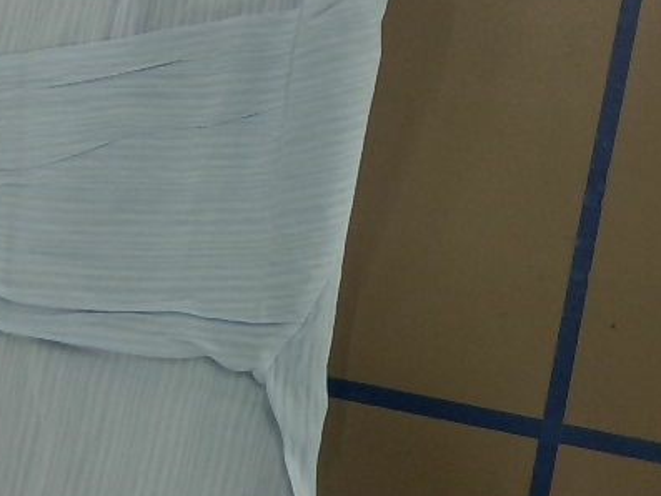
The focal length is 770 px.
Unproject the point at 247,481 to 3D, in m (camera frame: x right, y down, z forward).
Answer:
(-0.041, 0.115, 0.393)

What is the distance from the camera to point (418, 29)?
0.387 meters

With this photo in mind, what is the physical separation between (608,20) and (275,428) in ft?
0.872

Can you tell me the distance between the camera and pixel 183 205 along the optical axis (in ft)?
1.295

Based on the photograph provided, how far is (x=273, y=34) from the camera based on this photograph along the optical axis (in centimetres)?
39.0

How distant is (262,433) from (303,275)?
8.1 cm

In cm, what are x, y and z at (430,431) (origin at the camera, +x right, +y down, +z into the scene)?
(5.0, 9.1, 38.9)

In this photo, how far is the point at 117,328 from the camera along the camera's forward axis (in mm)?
398

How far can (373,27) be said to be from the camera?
36.4 centimetres

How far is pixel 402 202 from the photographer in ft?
1.277

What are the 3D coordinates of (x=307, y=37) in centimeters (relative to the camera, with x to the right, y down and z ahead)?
(-1.1, -10.3, 37.0)

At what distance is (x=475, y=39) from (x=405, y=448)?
8.27 inches

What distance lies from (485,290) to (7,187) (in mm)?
249

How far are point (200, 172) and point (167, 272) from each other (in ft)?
0.174

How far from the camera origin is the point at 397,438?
1.280ft

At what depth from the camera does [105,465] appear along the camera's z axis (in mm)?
399

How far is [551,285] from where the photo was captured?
1.256 feet

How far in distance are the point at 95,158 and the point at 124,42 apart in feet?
0.203
